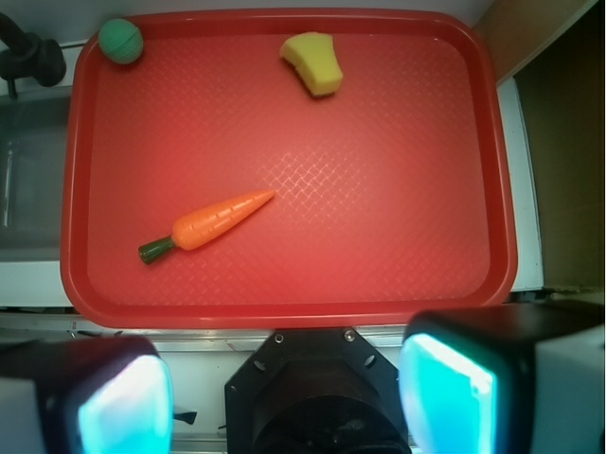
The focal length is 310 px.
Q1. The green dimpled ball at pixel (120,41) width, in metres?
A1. Around 0.043 metres across.

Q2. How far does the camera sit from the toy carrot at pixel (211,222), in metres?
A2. Maybe 0.274 metres.

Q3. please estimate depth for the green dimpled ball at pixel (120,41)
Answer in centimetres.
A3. It's 27.7 centimetres away.

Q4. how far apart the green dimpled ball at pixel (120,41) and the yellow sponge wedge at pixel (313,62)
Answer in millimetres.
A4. Around 183 millimetres, point to point.

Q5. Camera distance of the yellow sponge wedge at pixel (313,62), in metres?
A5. Roughly 0.286 metres from the viewpoint.

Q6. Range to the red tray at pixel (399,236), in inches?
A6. Around 11.6 inches.

